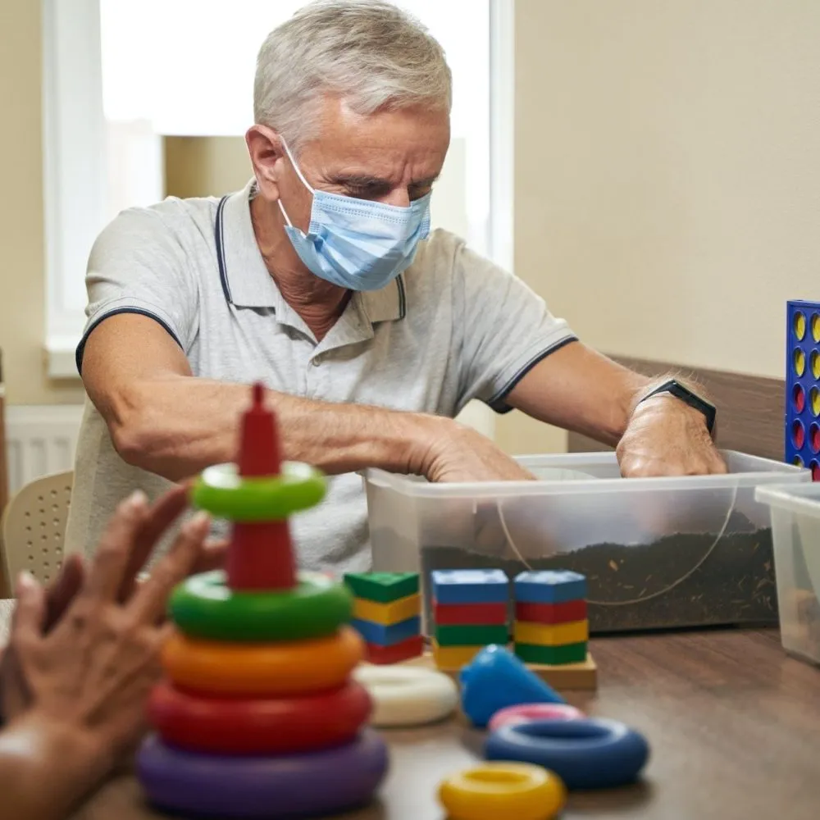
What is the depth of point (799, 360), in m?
1.34
